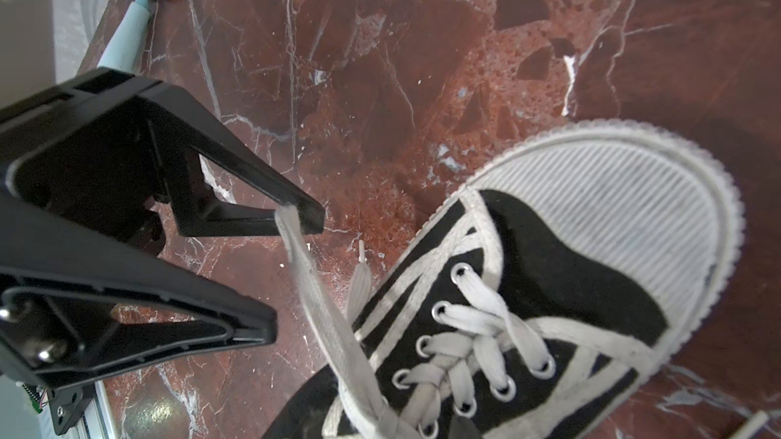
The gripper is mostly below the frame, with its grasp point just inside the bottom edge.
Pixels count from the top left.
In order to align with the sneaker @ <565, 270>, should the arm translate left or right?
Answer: Pretty sure it's right.
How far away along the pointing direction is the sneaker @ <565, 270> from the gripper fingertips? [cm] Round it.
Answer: Something like 4 cm.
